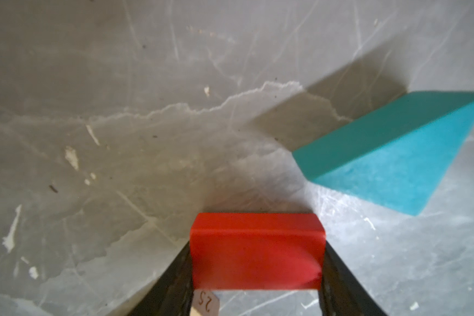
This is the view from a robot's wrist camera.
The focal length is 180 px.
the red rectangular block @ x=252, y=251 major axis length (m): 0.057
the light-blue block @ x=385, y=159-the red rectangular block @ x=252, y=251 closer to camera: light-blue block
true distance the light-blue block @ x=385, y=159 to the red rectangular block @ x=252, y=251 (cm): 5.9
